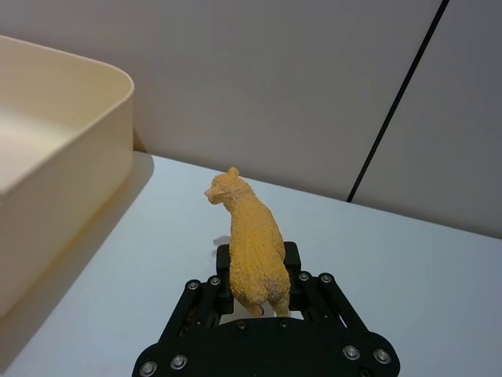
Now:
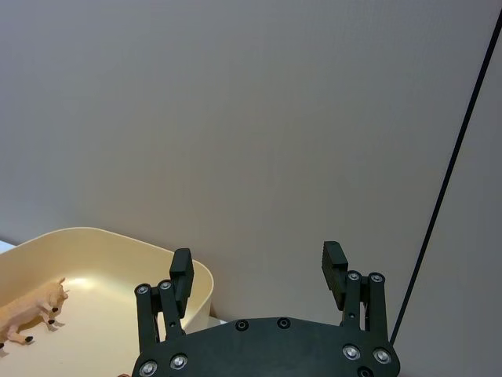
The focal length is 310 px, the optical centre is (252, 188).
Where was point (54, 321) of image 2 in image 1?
out of view
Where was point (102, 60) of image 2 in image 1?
out of view
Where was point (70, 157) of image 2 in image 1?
out of view
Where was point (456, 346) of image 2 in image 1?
[444, 159]
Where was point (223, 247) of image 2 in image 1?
[153, 45]
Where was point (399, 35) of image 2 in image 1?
out of view
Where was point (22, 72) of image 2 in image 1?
out of view
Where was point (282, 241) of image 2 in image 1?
[241, 26]
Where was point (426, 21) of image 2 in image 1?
out of view
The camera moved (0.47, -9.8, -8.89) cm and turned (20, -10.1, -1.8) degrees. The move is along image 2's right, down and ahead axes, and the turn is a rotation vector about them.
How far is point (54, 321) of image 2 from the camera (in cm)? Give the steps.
Match in image 1: out of view, so can't triangulate
Depth by eye ≈ 36.2 cm
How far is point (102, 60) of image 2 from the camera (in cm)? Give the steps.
Match in image 1: out of view, so can't triangulate
Depth by eye ≈ 36.2 cm
